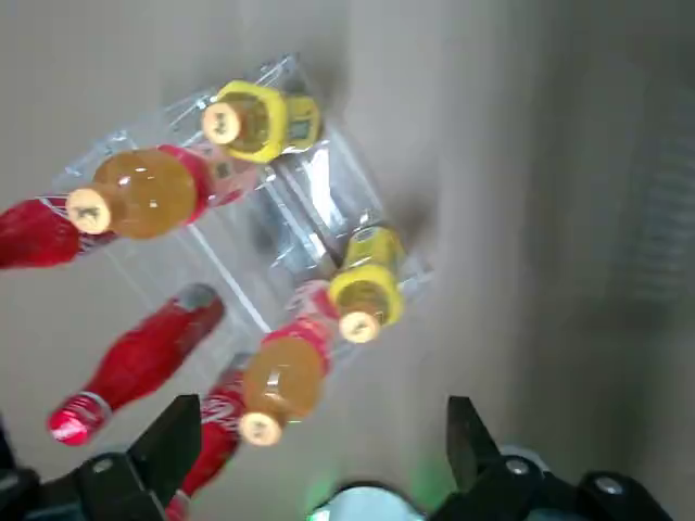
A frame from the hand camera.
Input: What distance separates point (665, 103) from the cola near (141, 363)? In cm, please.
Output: 56.4
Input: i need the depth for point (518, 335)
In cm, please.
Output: 55.4
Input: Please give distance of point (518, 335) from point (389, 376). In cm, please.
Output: 18.4
